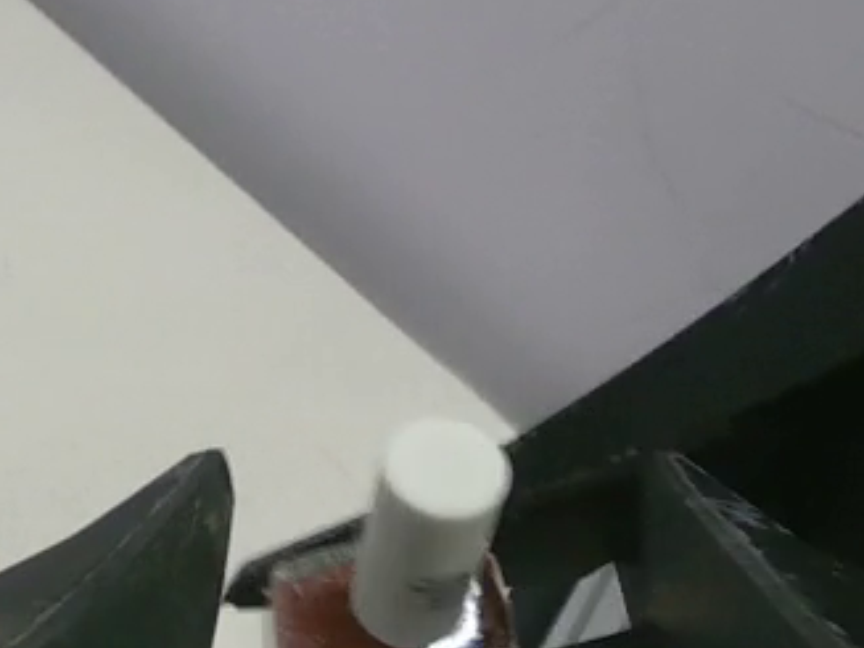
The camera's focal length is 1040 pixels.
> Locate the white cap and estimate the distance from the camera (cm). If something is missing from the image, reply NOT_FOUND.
x=437, y=519, 12.4 cm
